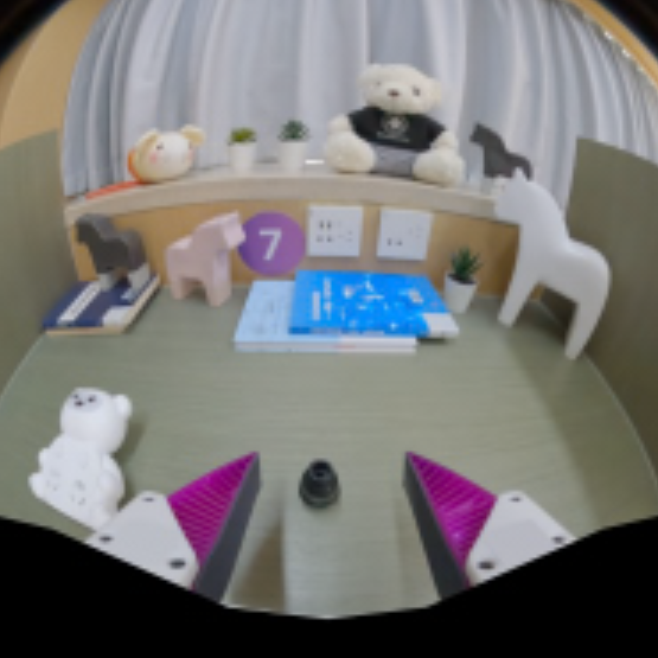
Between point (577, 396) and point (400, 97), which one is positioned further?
point (400, 97)

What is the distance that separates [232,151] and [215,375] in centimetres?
43.8

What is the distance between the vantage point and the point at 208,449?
0.899ft

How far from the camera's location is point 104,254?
0.421 meters

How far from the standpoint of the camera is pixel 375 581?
0.178m

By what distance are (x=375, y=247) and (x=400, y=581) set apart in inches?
18.76

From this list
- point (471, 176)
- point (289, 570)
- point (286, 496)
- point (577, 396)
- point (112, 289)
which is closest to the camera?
point (289, 570)

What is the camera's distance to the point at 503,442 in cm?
28.8

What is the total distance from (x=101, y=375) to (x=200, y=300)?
0.216 meters

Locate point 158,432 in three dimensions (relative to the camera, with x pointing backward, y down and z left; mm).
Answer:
(-283, 109, 182)

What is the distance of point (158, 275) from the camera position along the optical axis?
0.521 m

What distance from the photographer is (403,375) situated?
37.5 cm

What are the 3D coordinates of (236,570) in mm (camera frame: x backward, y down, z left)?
(-179, 189, 73)

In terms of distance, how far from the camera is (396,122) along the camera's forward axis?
1.491 ft

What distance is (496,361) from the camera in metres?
0.403

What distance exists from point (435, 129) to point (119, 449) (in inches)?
26.55

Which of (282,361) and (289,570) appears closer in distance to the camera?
(289,570)

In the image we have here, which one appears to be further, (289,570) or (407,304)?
(407,304)

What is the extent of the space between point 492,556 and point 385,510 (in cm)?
19.4

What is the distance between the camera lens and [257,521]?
22.0 centimetres

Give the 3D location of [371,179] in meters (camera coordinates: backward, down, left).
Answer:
(-0.461, -0.242, -0.069)

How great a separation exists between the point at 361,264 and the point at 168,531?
1.643 ft

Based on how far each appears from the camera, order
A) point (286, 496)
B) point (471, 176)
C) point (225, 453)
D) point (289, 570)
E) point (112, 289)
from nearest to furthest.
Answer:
point (289, 570) → point (286, 496) → point (225, 453) → point (112, 289) → point (471, 176)
